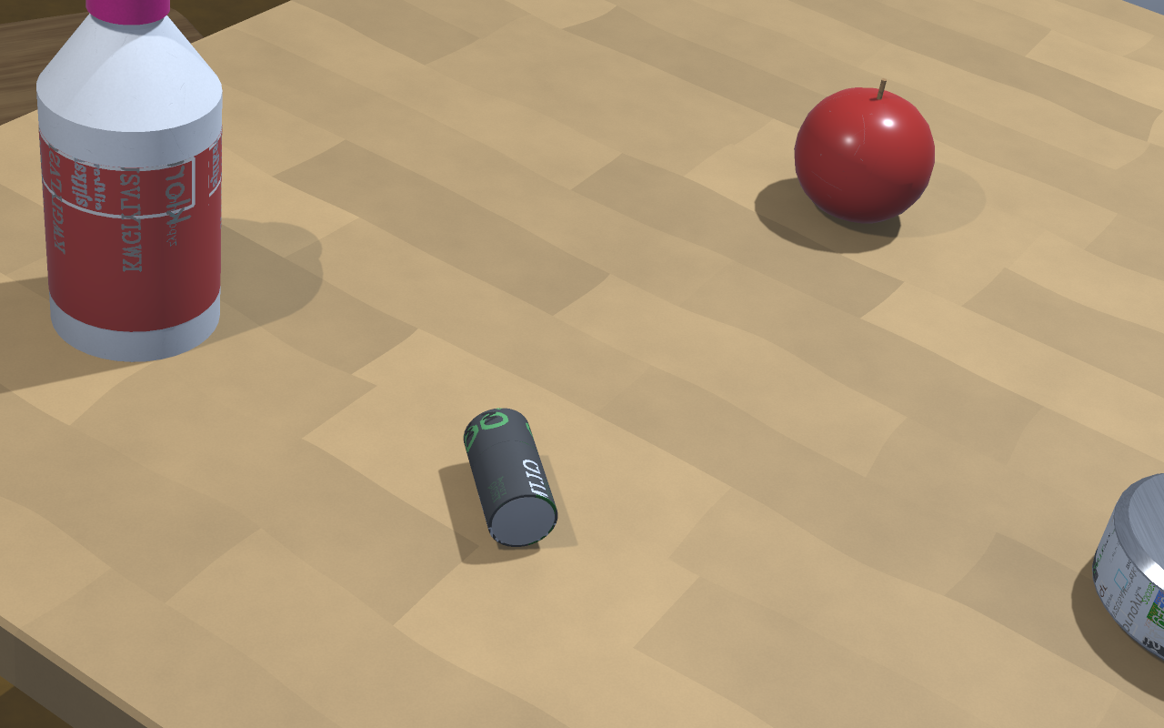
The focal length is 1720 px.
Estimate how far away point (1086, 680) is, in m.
0.617
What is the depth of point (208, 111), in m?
0.644
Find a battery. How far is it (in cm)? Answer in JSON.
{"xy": [509, 478], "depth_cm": 62.4}
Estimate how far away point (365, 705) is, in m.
0.563
